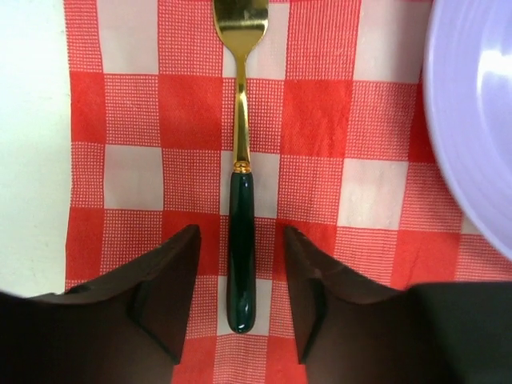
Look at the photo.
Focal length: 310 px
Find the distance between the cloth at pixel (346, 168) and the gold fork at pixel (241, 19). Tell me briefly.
My estimate is 8.0 centimetres.
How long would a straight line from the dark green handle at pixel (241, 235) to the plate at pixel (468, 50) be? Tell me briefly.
It comes to 12.3 centimetres.
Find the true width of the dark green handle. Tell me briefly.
I'd put it at 1.2 centimetres.
